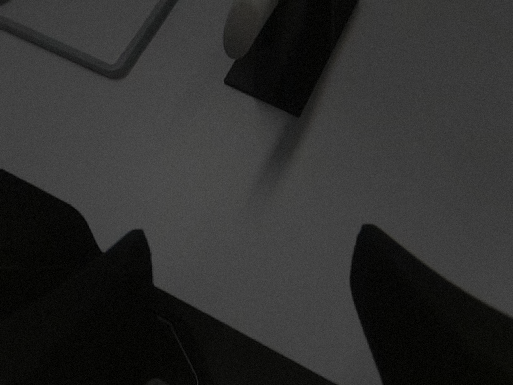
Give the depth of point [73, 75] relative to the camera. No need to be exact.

From where the picture was taken, point [73, 75] is about 359 mm away.

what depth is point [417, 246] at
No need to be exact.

Point [417, 246] sits 328 mm from the camera.

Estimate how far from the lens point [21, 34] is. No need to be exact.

The depth of point [21, 34] is 365 mm.

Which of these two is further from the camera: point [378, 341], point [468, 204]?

Given point [378, 341] and point [468, 204], the farther one from the lens is point [468, 204].

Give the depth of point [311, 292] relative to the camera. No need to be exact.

The range from the camera to point [311, 292] is 312 mm.

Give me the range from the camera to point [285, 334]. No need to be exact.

From the viewpoint of this photo, point [285, 334] is 301 mm away.

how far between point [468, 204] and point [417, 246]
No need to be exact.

Between point [468, 204] and point [417, 246], the distance is 62 mm.

